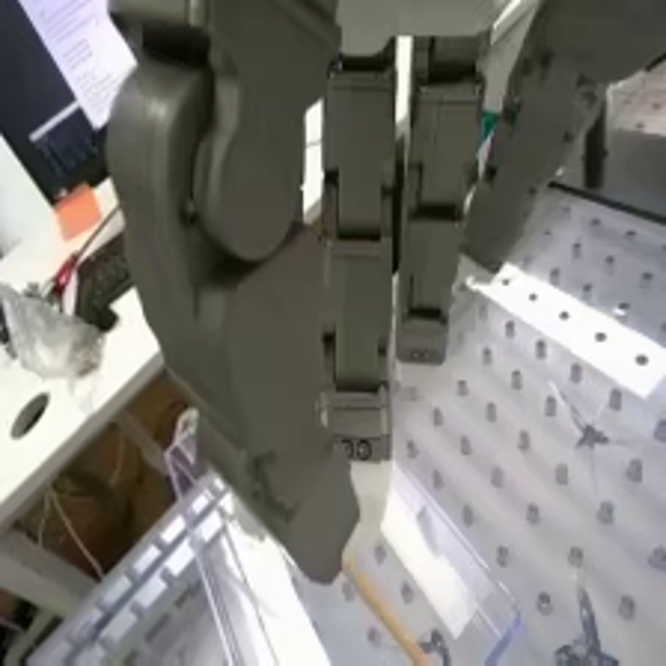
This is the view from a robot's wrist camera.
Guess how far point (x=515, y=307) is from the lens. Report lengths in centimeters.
30 centimeters
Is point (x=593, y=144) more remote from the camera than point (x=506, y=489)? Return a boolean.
True
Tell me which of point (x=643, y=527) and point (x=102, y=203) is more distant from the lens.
Point (x=102, y=203)
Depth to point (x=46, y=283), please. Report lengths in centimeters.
81 centimeters
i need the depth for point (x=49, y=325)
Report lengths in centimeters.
55 centimeters
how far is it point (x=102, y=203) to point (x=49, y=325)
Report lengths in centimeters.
50 centimeters
